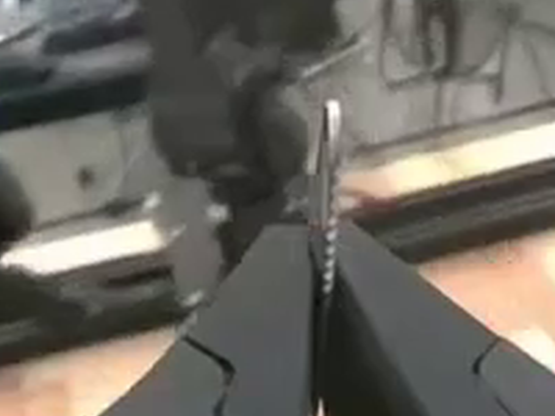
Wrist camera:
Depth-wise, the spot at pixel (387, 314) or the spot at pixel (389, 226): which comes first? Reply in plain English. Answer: Going with the spot at pixel (387, 314).
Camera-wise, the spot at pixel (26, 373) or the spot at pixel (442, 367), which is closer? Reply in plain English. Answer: Closer: the spot at pixel (442, 367)
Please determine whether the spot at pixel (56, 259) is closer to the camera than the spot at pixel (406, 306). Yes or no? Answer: No
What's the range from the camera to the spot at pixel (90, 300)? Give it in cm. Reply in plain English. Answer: 61.7 cm or so.
